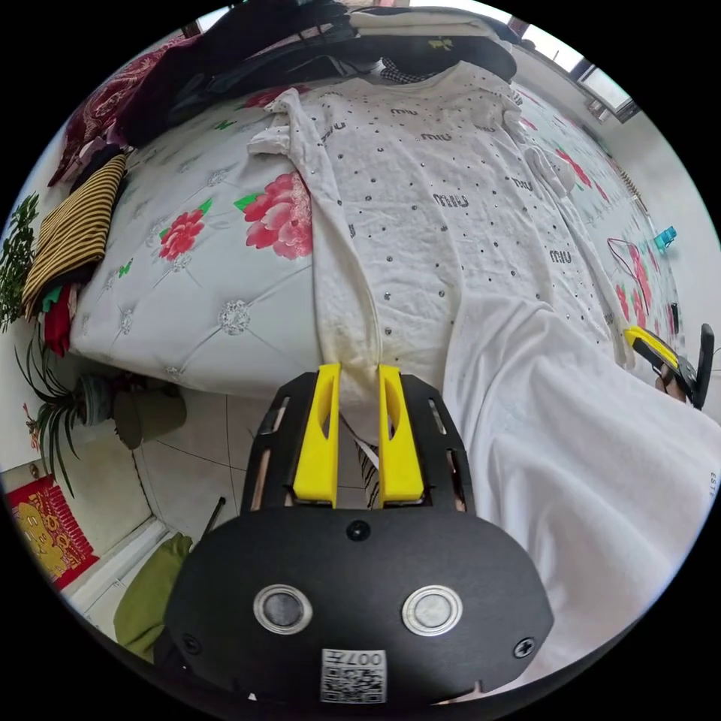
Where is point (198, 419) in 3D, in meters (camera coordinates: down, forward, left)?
(0.308, 0.989, 0.951)

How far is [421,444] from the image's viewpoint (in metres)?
0.075

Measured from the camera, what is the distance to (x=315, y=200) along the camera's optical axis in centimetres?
17.9

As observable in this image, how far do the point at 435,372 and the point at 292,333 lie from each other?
0.131 m

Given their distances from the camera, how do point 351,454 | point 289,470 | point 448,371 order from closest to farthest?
point 289,470 < point 448,371 < point 351,454

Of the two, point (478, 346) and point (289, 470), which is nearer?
point (289, 470)

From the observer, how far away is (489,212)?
18.3 cm

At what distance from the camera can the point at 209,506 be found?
954 mm

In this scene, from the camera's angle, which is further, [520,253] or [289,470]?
[520,253]

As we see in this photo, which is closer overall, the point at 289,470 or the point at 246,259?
the point at 289,470

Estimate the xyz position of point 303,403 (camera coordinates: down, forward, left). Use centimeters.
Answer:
(1.6, 9.1, 2.6)

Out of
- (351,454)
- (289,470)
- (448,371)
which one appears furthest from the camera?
(351,454)

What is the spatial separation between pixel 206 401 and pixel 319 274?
1206mm

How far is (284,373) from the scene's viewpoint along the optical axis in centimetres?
18.3

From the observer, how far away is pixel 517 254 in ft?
0.585

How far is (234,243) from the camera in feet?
0.587

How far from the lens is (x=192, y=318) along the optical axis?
175 millimetres

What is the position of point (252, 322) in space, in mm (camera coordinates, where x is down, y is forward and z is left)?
(-40, 176, 100)

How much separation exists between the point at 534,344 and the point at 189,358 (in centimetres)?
35.9

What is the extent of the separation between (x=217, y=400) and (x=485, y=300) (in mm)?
1250

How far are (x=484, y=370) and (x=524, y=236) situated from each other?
0.182m

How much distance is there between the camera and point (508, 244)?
18.0 cm

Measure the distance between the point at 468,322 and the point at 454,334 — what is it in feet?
0.063
